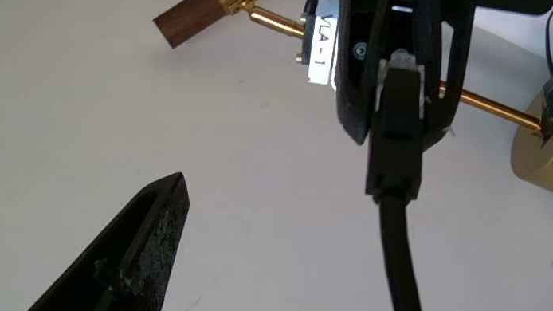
Q1. What is the distance between the camera and the spot at (157, 132)?
A: 0.533 m B: 0.280 m
A1. A

Q2. Say which is more distant from the camera: the spot at (313, 282) or the spot at (228, 128).
A: the spot at (313, 282) B: the spot at (228, 128)
A2. B

Q3. What depth does the camera see the spot at (311, 194) at?
A: 0.526 m B: 1.080 m C: 0.124 m D: 0.256 m
A3. A

